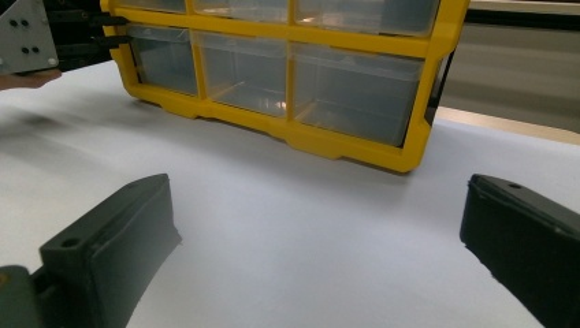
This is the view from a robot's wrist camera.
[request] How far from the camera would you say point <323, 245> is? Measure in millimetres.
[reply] 209 mm.
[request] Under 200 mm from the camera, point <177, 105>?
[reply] No.
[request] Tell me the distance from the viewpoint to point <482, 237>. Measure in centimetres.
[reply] 8.7 cm.
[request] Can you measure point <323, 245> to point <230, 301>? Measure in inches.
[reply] 2.8 in.
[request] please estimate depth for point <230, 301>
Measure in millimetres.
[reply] 173 mm.
